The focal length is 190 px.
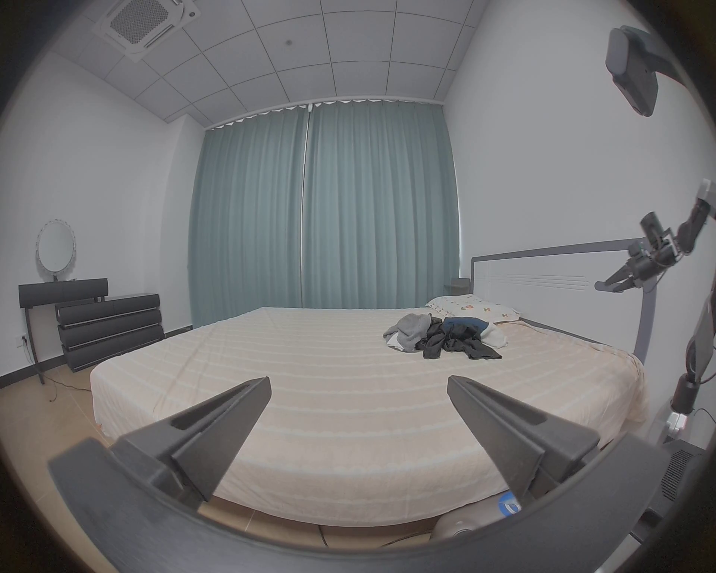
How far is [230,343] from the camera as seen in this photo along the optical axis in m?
0.763

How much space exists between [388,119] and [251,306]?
2.720 metres

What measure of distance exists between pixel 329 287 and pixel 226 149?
7.701 ft

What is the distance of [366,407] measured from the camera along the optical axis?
412 mm

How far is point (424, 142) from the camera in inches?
72.85

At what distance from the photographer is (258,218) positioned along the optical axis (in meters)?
1.968

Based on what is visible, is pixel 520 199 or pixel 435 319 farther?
pixel 520 199

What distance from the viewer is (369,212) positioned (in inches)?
75.77

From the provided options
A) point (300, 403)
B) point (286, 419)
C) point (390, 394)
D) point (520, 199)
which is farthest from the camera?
point (520, 199)

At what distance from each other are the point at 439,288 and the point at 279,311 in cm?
161.0

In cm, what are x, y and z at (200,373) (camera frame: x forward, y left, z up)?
(47.9, 50.3, -28.2)

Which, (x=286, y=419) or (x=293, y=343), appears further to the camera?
(x=293, y=343)

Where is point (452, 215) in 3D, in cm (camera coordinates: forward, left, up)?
(191.3, -104.0, 76.5)

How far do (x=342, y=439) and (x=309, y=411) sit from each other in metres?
0.113

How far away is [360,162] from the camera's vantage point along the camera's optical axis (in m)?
1.889

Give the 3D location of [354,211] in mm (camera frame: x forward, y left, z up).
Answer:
(1929, 25, 772)

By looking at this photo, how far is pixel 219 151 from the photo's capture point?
1.933 meters

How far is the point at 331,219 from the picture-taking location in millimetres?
1942

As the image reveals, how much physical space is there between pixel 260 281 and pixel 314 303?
667mm

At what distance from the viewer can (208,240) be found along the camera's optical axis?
2.015m

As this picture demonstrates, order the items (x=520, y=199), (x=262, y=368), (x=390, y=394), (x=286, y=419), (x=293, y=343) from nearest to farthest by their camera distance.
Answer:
(x=286, y=419), (x=390, y=394), (x=262, y=368), (x=293, y=343), (x=520, y=199)

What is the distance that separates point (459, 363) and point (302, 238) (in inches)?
71.73

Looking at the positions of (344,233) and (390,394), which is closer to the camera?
(390,394)
